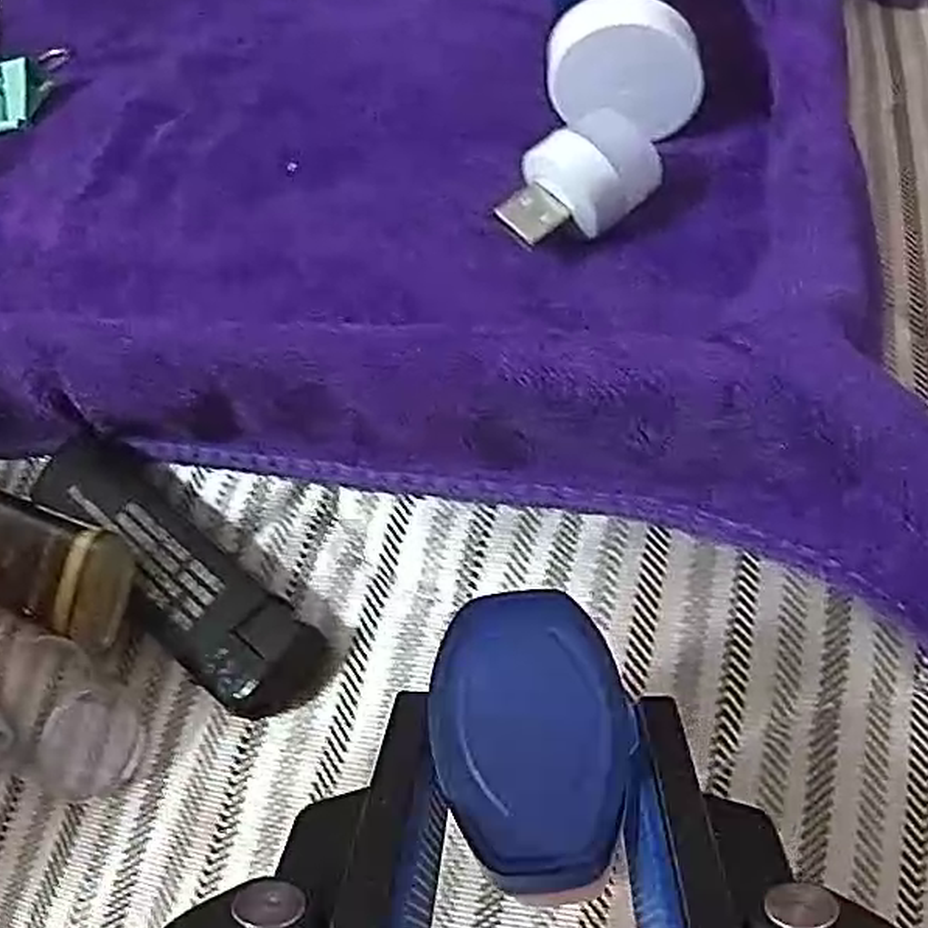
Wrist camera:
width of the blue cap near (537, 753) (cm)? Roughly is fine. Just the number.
2

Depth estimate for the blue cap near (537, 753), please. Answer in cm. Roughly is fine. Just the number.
10

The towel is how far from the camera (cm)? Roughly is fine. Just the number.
22

